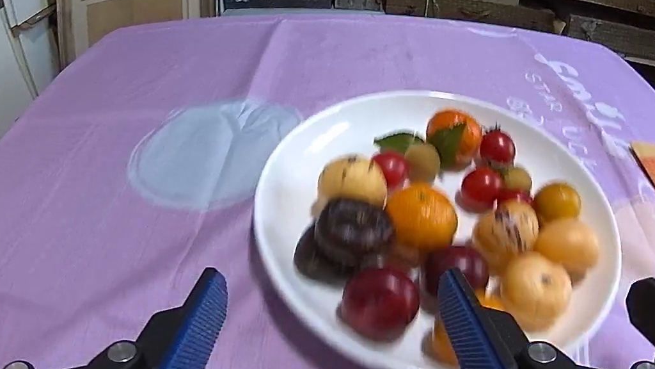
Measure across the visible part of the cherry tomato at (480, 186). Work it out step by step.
Actual size: about 3.3 cm
Endpoints: (470, 210), (489, 168)
Size in pixels = sqrt((489 - 470)^2 + (210 - 168)^2) = 46 px
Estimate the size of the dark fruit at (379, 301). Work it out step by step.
Actual size: about 3.8 cm
Endpoints: (357, 332), (402, 272)
Size in pixels = sqrt((402 - 357)^2 + (332 - 272)^2) = 75 px
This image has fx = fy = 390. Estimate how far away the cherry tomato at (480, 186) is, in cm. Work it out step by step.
Depth = focal length * actual size / size in pixels = 390 * 3.3 / 46 = 28.0 cm
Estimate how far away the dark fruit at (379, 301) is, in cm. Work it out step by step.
Depth = focal length * actual size / size in pixels = 390 * 3.8 / 75 = 19.8 cm
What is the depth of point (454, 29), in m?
0.58
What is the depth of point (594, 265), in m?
0.22
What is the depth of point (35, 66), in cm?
110.5
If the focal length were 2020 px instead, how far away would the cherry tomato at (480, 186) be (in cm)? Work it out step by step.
Depth = focal length * actual size / size in pixels = 2020 * 3.3 / 46 = 144.9 cm
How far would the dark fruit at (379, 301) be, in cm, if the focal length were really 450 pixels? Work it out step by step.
Depth = focal length * actual size / size in pixels = 450 * 3.8 / 75 = 22.8 cm
